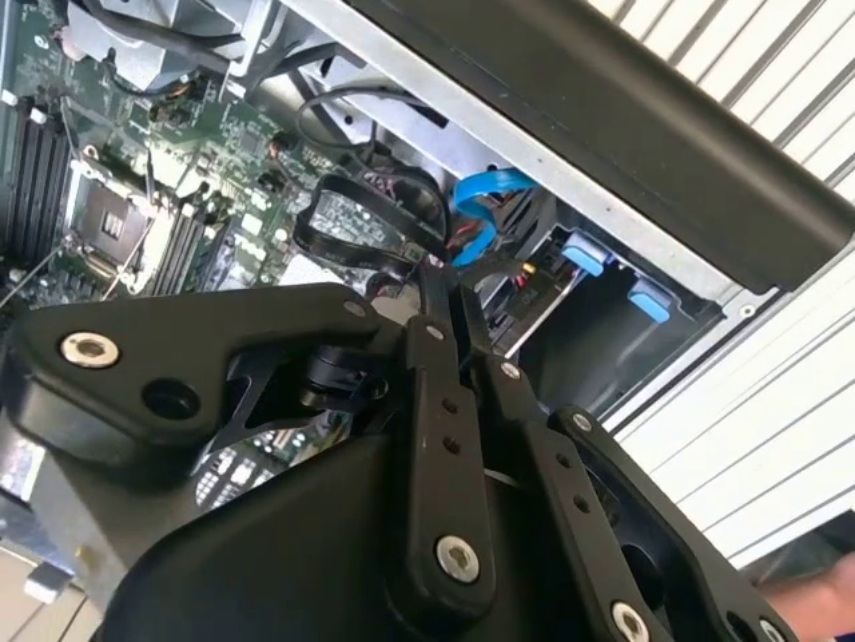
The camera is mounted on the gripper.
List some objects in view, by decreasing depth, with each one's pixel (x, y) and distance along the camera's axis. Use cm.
- green circuit board: [201, 135]; 35.6 cm
- black flat cable: [197, 48]; 21.4 cm
- blue flat cable: [466, 191]; 19.5 cm
- open metal computer case: [681, 237]; 17.6 cm

